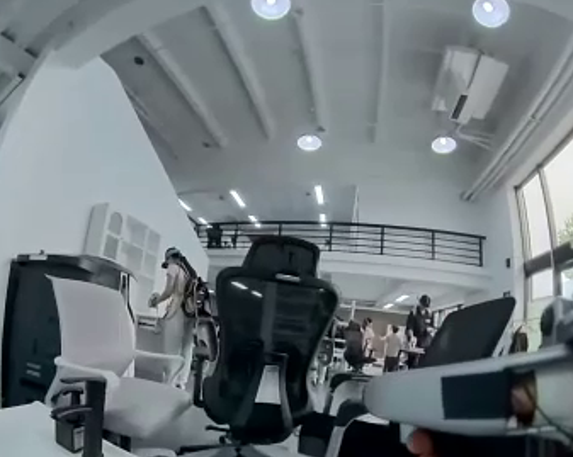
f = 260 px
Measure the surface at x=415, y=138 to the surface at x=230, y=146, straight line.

14.0 feet

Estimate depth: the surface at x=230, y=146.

21.8 feet

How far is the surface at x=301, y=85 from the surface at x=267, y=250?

17.2 feet

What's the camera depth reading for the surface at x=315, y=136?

18.6 feet

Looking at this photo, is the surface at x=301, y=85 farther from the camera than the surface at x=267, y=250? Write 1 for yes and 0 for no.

1

